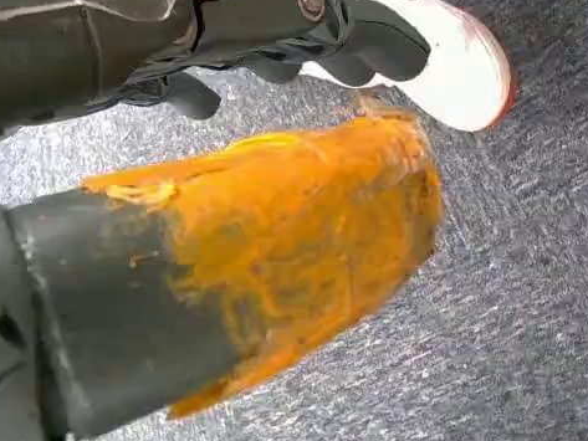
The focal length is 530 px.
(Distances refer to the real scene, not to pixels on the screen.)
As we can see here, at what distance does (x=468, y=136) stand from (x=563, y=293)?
0.687ft

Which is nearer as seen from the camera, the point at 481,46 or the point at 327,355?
the point at 481,46

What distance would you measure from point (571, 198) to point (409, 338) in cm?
23.7

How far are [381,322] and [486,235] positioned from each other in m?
0.17

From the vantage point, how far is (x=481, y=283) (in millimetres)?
596

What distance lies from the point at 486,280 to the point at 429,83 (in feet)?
0.77

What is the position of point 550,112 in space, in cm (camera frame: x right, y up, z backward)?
(27.8, 11.8, -58.3)

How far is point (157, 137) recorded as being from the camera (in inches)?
39.30

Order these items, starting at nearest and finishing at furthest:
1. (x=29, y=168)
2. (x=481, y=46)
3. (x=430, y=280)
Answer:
(x=481, y=46)
(x=430, y=280)
(x=29, y=168)

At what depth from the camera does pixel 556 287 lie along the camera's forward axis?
21.63 inches

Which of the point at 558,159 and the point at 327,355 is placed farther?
the point at 327,355

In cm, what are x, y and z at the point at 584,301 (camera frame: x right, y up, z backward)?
(28.9, -8.1, -53.0)

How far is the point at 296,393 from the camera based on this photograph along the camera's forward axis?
72.5cm

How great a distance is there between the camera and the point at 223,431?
2.610 feet

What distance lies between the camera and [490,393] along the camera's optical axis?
0.57 m

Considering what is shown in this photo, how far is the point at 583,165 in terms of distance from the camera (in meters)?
0.55

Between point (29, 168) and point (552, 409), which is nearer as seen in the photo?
point (552, 409)

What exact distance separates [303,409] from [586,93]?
509mm

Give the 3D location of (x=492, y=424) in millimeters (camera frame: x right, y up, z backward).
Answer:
(211, -217, -564)

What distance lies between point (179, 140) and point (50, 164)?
17.45 inches

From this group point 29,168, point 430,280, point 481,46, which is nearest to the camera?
point 481,46

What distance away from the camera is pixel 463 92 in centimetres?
48.9

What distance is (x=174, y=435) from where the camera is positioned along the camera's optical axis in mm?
858
